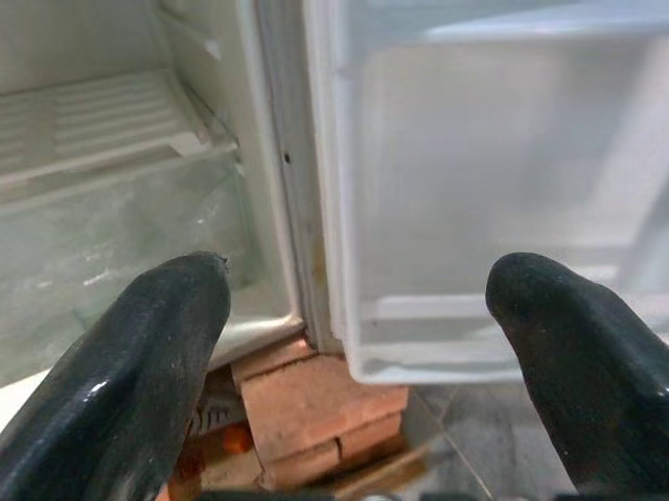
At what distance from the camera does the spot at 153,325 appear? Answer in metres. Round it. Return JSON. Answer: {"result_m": 0.07}
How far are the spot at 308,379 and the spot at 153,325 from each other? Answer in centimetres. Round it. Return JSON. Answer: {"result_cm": 50}
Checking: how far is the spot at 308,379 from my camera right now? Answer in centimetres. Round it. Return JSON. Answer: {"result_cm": 54}
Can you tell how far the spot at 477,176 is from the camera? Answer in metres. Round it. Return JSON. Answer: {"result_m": 0.30}
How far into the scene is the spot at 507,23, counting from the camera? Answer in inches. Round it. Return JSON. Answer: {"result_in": 9}
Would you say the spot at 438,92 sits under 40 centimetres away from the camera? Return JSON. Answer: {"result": true}
